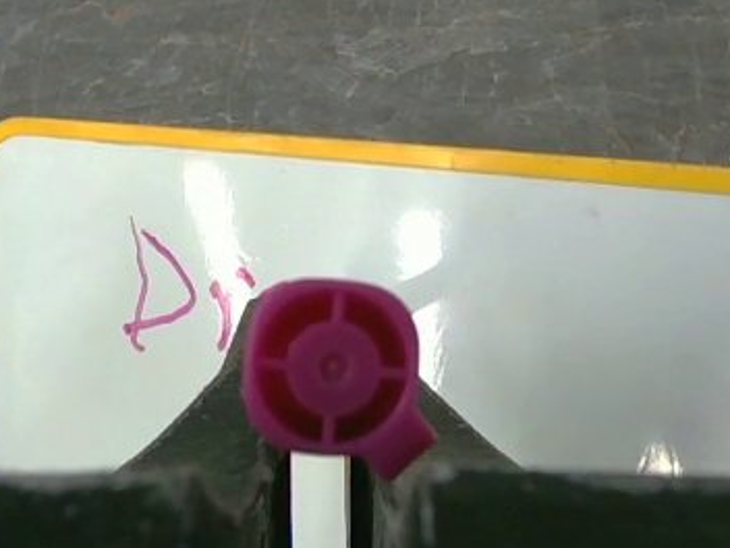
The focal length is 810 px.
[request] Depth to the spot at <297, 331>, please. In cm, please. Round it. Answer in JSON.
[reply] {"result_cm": 7}
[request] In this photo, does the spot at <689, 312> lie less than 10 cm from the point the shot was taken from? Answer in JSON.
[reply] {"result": false}
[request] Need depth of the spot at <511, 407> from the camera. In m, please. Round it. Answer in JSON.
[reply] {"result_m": 0.20}
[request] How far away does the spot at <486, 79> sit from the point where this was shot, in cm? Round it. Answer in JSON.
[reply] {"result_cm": 42}
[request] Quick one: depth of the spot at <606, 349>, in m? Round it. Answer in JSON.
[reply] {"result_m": 0.19}
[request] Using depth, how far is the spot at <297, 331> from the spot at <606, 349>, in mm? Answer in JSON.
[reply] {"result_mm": 138}
